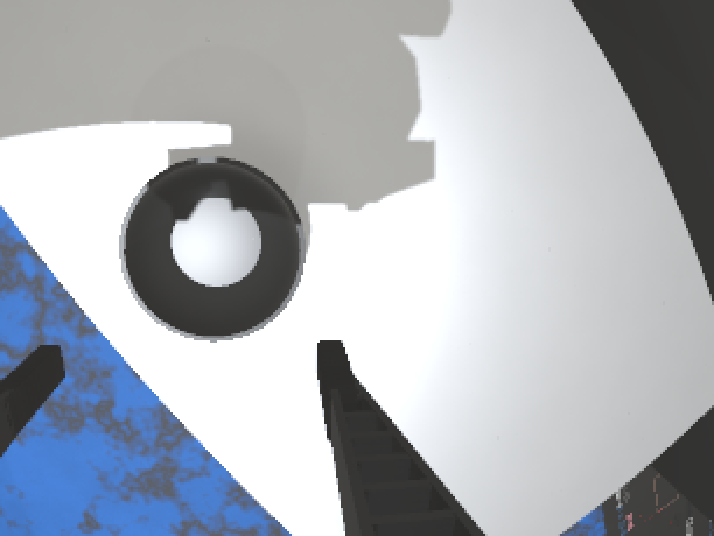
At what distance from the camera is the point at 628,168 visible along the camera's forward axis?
0.340m

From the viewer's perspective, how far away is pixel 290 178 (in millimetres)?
305

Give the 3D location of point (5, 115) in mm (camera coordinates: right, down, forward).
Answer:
(-206, -94, 267)

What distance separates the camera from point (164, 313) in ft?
0.928

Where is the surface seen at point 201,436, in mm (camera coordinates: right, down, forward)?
(-99, 110, 331)

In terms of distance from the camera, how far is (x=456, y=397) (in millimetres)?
353

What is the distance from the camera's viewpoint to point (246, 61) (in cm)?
28.7

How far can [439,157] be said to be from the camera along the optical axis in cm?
31.7

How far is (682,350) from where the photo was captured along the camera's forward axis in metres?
0.382

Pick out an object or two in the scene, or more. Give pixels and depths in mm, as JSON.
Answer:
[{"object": "bowl", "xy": [213, 250], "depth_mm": 303}]

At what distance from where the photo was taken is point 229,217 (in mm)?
300
